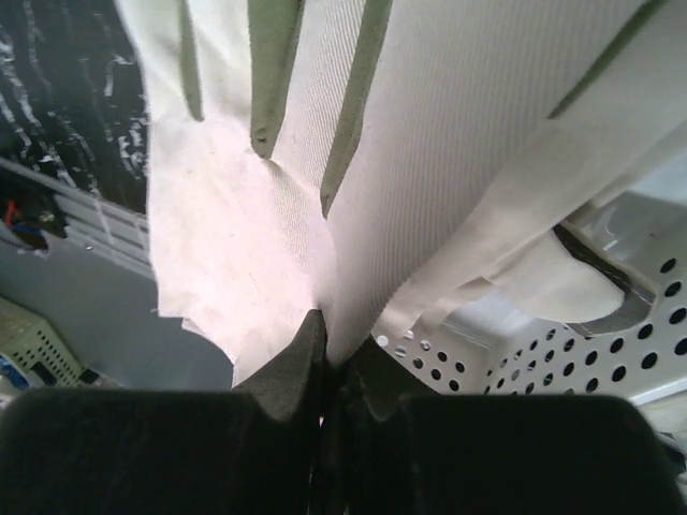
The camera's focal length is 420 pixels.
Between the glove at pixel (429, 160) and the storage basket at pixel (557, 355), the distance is 6.7 in.
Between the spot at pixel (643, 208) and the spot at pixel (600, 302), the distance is 2.2 in.
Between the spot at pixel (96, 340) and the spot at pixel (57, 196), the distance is 13.5 in.
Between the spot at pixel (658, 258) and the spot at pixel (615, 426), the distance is 8.2 in.
